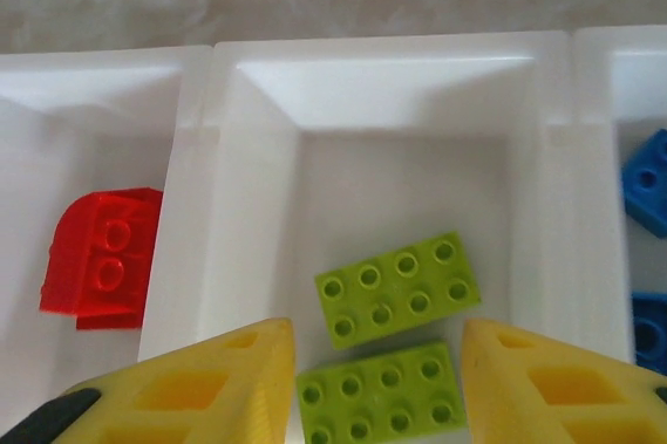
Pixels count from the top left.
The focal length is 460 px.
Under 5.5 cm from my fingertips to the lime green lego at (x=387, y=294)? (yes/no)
no
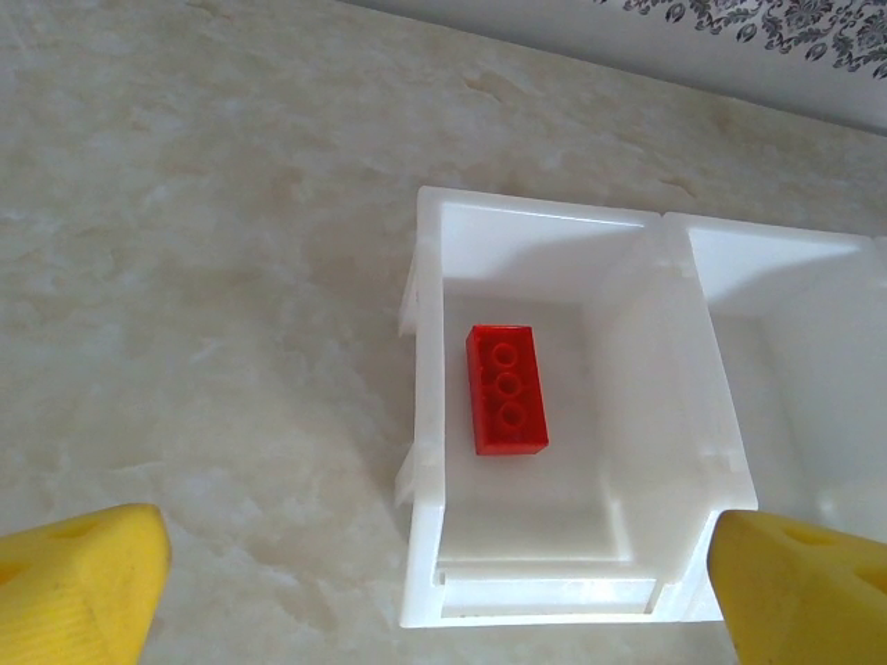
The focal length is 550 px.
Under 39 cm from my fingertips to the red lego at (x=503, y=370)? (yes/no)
yes
